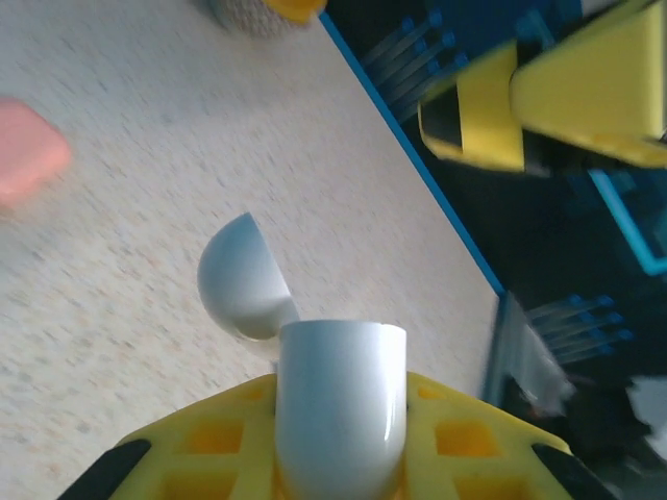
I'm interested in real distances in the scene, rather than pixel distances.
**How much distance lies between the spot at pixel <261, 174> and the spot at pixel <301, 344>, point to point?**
roughly 12.5 inches

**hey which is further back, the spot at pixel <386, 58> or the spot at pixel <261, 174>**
the spot at pixel <386, 58>

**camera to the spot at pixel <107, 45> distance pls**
roughly 11.7 inches

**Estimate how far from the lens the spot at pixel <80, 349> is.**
roughly 8.0 inches

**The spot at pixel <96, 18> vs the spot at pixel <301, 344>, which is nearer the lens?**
the spot at pixel <301, 344>

